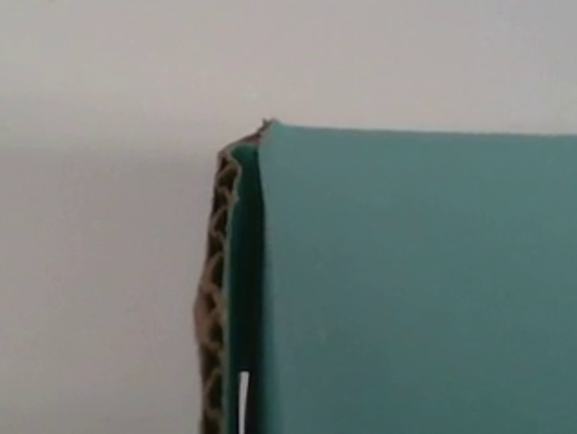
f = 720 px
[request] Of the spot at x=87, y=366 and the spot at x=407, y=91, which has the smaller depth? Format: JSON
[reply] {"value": "spot at x=87, y=366"}
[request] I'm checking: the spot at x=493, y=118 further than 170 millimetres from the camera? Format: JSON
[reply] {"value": true}
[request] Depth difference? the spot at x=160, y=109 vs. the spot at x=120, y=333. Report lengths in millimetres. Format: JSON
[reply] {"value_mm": 56}
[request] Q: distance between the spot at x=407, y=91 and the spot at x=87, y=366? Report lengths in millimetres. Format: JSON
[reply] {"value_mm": 174}
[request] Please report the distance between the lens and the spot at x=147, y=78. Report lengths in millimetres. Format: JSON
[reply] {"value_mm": 261}
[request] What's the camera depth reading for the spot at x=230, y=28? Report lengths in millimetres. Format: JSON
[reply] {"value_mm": 290}
